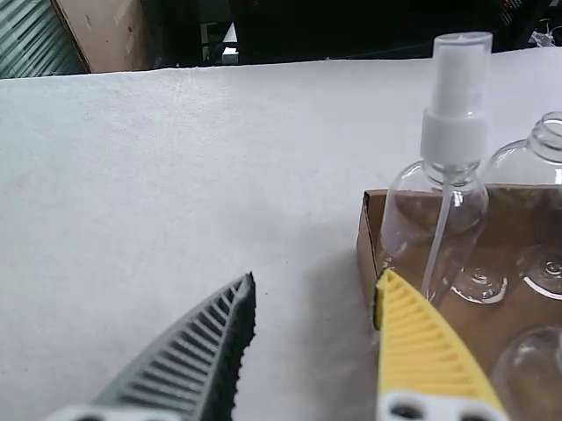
Question: Verify: the surface at column 114, row 18 has smaller depth from the camera than the surface at column 78, row 30. True or false?
Answer: False.

Question: Does the surface at column 178, row 195 or the surface at column 162, row 104 sit farther from the camera?
Answer: The surface at column 162, row 104.

Question: From the viewpoint of this shot, is the surface at column 491, row 369 under 400 millimeters away? True or false?
Answer: True.

Question: Does the camera see the surface at column 526, row 295 at a greater distance than the surface at column 66, row 172? True or false?
Answer: False.

Question: Estimate the distance that separates the surface at column 78, row 30 and the surface at column 66, row 172.
Answer: ~788 millimeters.

